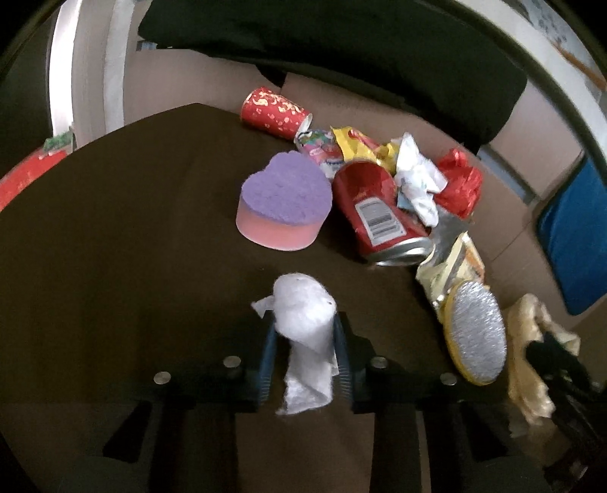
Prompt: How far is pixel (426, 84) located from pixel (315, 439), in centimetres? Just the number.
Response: 34.8

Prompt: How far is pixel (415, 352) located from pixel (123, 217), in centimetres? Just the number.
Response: 25.0

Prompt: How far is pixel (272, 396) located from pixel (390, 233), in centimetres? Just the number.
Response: 13.0

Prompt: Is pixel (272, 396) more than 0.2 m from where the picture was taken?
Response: No

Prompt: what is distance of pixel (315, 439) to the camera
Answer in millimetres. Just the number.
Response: 98

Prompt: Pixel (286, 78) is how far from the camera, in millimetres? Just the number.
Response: 270

